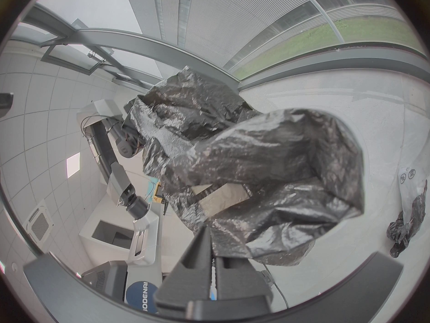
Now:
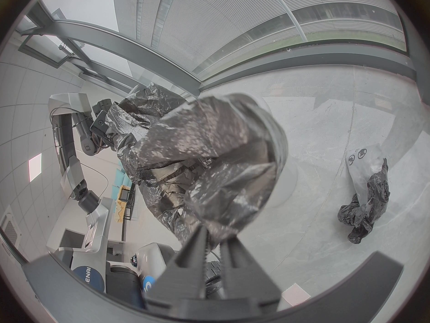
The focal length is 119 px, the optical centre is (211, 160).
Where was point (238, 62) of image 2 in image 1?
[281, 60]
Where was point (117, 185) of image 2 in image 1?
[154, 182]
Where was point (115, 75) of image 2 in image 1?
[148, 79]
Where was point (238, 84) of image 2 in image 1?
[284, 84]
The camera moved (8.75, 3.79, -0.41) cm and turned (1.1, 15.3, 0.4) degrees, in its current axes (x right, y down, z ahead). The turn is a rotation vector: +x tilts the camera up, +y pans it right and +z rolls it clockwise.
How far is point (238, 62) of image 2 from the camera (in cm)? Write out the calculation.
Match in image 1: (281, 60)
Lens distortion: too large to triangulate
Depth: about 59.2 cm
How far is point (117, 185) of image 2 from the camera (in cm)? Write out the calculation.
Match in image 1: (154, 182)
Lens distortion: too large to triangulate
Depth: about 361.5 cm
